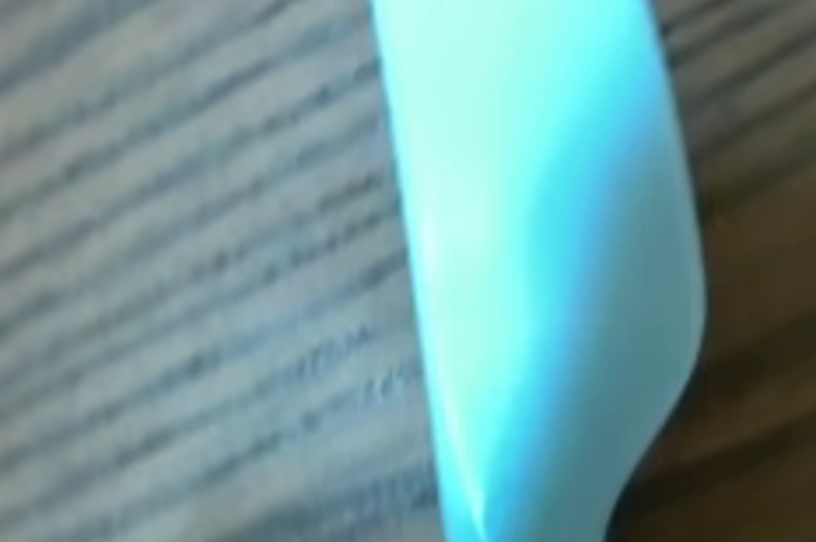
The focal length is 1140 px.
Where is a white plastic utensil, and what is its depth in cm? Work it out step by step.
Location: (534, 117)
Edge pixels: (433, 397), (691, 367)
Apparent size = √((691 - 433)² + (397 - 367)²) = 260 px
Actual size ≈ 2.1 cm
Distance from the camera = focal length · actual size / apparent size = 1140 · 2.1 / 260 = 9.2 cm
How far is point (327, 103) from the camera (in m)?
0.092
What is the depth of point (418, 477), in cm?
9.5
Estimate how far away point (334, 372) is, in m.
0.094
